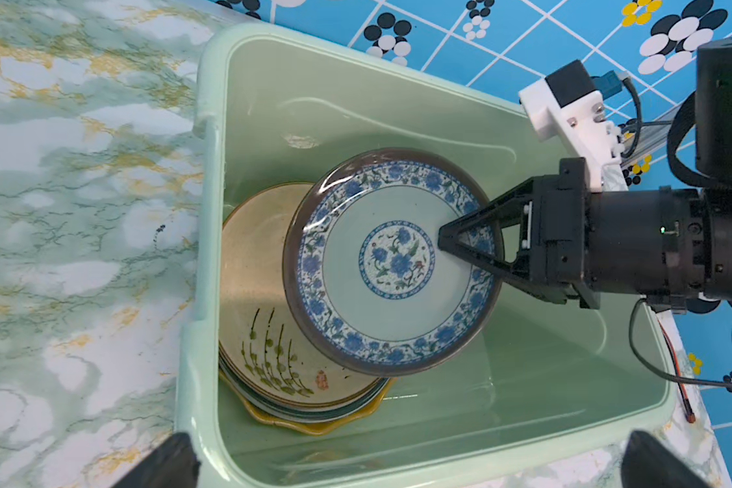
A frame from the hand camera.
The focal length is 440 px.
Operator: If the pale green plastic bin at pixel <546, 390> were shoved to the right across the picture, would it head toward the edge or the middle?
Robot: the edge
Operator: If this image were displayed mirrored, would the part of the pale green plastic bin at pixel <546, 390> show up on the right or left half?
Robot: left
